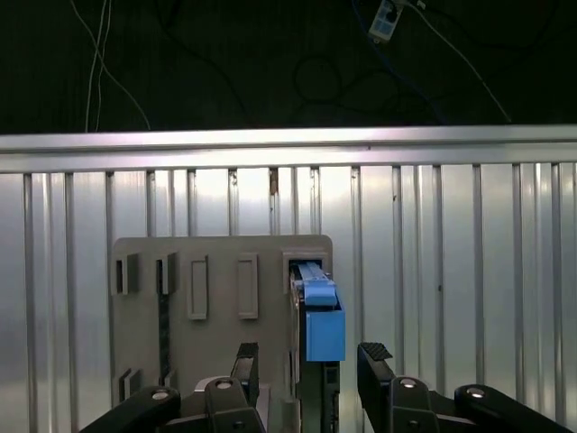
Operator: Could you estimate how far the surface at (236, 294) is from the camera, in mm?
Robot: 335 mm.
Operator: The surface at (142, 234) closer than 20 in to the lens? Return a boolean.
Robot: True
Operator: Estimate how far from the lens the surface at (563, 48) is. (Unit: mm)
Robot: 1171 mm.
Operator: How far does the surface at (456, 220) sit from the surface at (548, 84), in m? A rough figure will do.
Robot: 1.17 m.
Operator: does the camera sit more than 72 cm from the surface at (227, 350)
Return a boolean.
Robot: False
